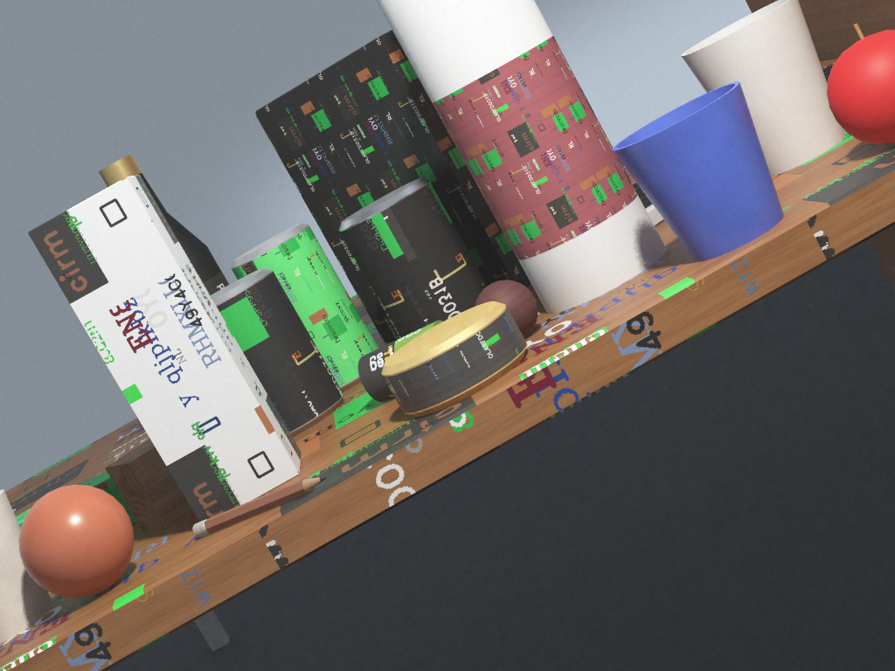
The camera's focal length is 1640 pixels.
the pencil seen at (256, 506) observed depth: 94cm.
the box seen at (169, 348) z-depth: 98cm.
distance from camera to the cup seen at (773, 82): 108cm.
farther item, the spot at (429, 265) vs the spot at (86, 641): The spot at (429, 265).
